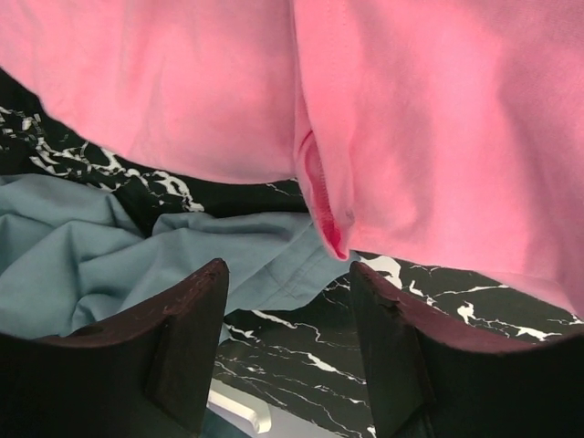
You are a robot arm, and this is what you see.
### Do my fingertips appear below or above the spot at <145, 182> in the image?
Below

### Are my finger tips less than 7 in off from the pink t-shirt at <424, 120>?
Yes

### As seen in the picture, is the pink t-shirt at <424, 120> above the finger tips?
Yes

